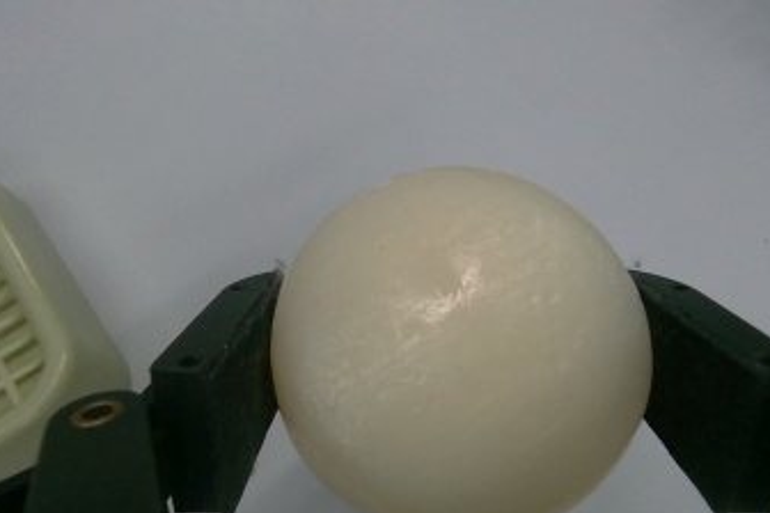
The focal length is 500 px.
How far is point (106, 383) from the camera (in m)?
0.15
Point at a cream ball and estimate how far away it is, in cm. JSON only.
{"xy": [461, 349], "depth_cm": 7.2}
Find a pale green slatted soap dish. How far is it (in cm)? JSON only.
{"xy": [14, 351], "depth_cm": 15.4}
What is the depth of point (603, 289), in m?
0.08
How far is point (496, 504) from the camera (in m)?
0.07
